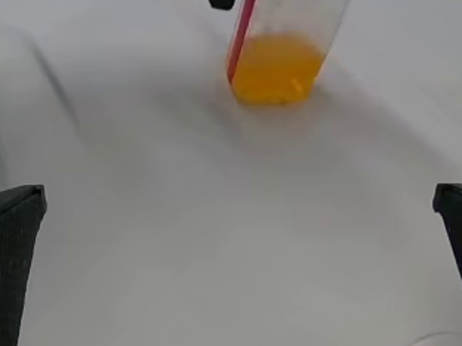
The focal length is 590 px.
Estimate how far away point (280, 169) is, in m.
0.33
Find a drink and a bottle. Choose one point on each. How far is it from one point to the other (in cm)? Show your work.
Drink: pixel (280, 62), depth: about 35.1 cm
Bottle: pixel (286, 33), depth: about 33.6 cm
Difference across the image: about 1.5 cm
Depth difference = 35.1 - 33.6 = 1.5 cm
Distance = sqrt(difference across the image^2 + depth difference^2) = sqrt(1.5^2 + 1.5^2) = 2.1 cm
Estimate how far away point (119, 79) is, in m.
0.37
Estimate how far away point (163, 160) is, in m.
0.32
